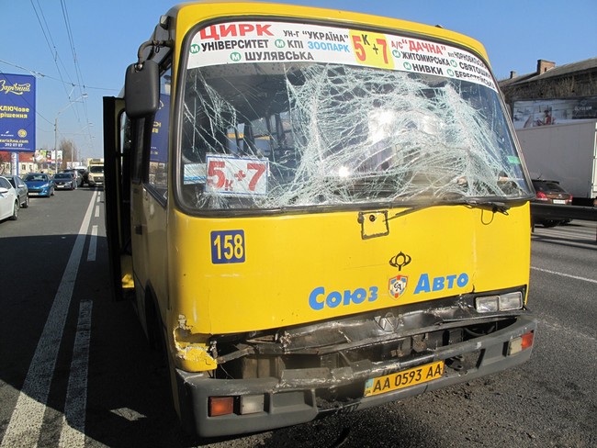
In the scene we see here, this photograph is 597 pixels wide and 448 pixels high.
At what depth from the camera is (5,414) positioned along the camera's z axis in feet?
11.1

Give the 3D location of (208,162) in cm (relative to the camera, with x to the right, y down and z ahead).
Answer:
(-48, -33, 253)

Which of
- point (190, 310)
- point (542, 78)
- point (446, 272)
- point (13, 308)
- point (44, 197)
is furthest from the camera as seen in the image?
point (542, 78)

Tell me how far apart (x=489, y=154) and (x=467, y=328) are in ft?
3.87

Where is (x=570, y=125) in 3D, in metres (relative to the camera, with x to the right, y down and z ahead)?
(10.17, -3.69, 17.67)

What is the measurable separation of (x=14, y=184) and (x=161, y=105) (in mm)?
19216

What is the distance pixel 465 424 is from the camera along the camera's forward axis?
3.14 m

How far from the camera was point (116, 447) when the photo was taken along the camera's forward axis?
2.95 m

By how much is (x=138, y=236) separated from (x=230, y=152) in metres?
1.87

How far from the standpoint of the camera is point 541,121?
39.5 meters

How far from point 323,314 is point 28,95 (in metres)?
34.5

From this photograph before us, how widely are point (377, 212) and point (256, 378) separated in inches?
44.2

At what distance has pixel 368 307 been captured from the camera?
271cm

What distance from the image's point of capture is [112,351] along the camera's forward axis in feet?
15.0

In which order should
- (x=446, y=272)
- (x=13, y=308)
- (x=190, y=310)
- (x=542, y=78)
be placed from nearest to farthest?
(x=190, y=310) → (x=446, y=272) → (x=13, y=308) → (x=542, y=78)

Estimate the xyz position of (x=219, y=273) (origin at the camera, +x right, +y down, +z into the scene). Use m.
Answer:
(-0.39, 0.25, 2.38)

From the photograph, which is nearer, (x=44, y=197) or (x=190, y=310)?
(x=190, y=310)

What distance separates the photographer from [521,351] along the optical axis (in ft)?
10.0

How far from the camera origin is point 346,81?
2.87m

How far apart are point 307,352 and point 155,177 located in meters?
1.54

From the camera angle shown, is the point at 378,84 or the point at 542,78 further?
the point at 542,78

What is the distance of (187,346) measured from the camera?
241 centimetres

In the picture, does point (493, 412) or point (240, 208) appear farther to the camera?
point (493, 412)
